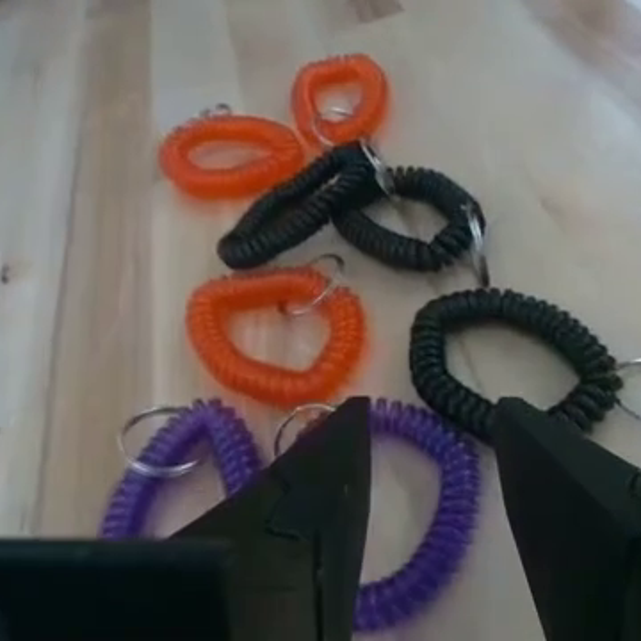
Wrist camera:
[INFO] forward gap from fingertips along the gripper's pointing direction to the black coil at (x=470, y=308): 5.8 centimetres
[INFO] the black coil at (x=470, y=308) horizontal side vs hand: Right
[INFO] the orange-red spring keychain at (x=292, y=285) ahead of fingertips along the approach axis: 7.9 centimetres
[INFO] the purple spring keychain at (x=394, y=597) lateral displacement relative to the gripper: Left: 0.8 centimetres
[INFO] the orange keychain at (x=248, y=178) gripper-relative location: Left: 6.3 centimetres, up: 3.3 centimetres, forward: 13.0 centimetres
[INFO] the orange-red spring keychain at (x=292, y=285) sideways distance from gripper: Left: 3.9 centimetres
